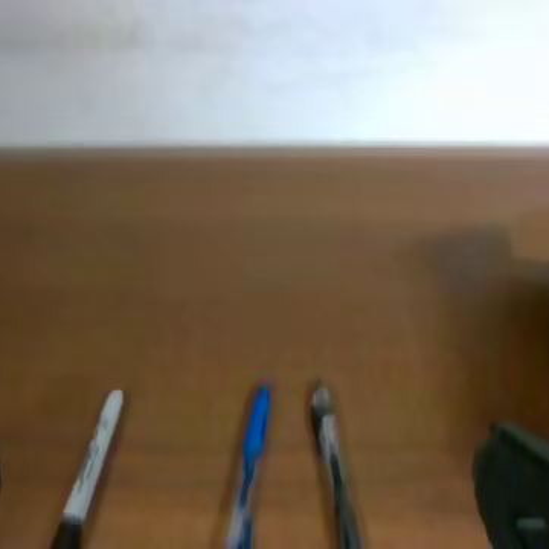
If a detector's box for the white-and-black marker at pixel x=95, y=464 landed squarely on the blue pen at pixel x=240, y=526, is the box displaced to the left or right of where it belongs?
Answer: right
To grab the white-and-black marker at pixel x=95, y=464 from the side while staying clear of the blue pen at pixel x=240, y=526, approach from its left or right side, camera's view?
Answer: left
